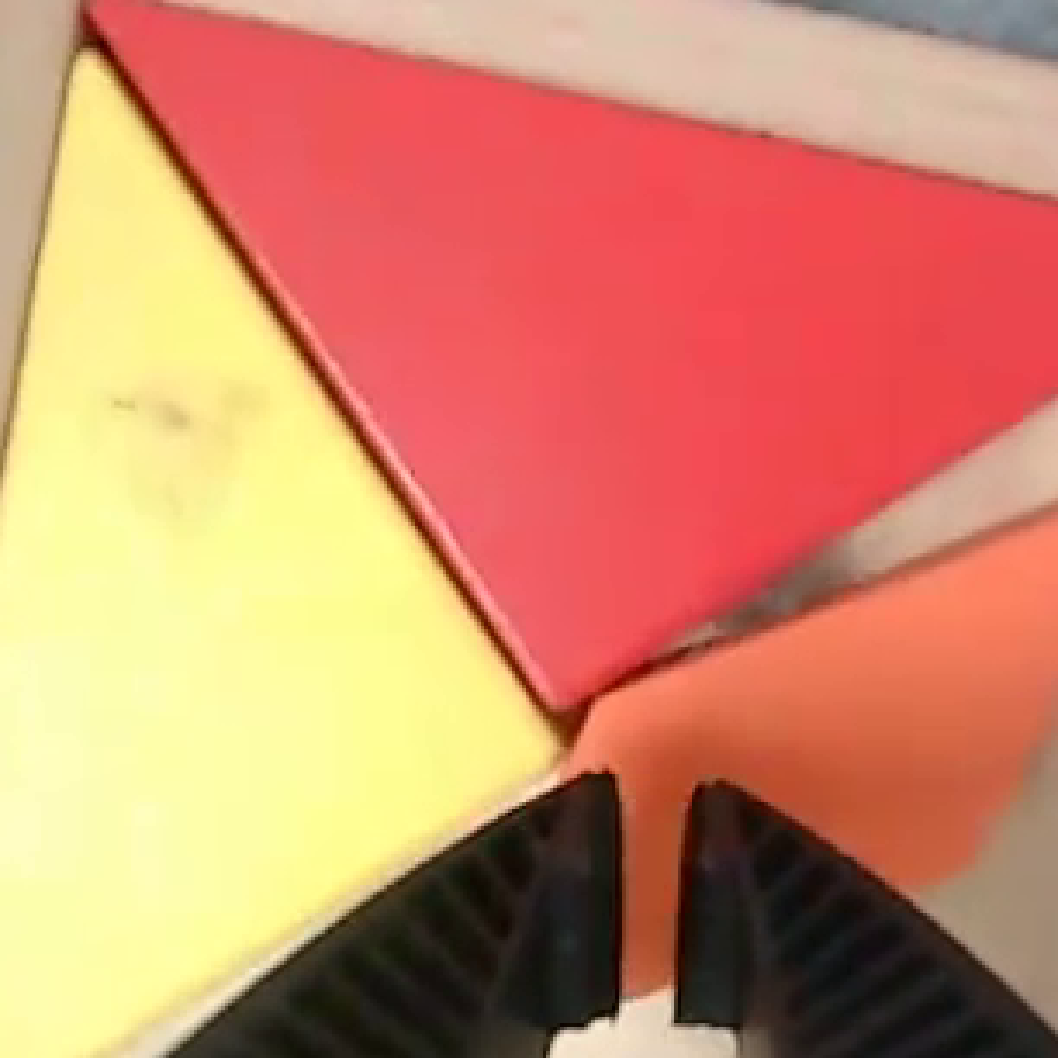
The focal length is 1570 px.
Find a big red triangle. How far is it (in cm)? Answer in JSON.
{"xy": [627, 309], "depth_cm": 12.8}
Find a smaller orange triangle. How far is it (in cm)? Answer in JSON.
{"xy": [883, 703], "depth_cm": 13.1}
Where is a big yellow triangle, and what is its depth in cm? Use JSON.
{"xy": [178, 651], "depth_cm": 13.2}
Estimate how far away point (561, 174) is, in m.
0.128
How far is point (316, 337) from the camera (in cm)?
12.9
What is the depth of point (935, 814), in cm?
13.3
